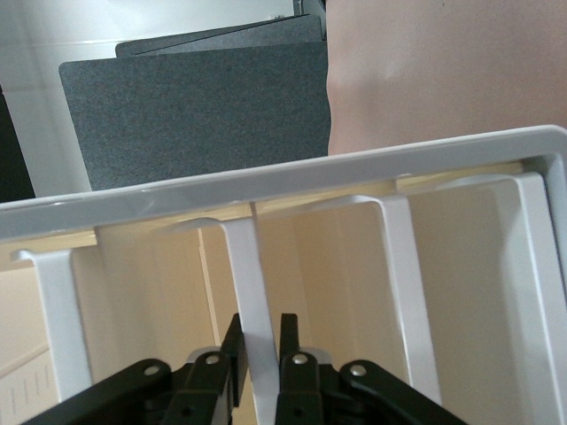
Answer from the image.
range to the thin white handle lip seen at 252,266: 14.2 centimetres
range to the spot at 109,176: 247.9 centimetres
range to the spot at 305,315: 28.5 centimetres
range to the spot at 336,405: 10.9 centimetres
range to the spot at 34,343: 19.8 centimetres
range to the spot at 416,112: 28.9 centimetres
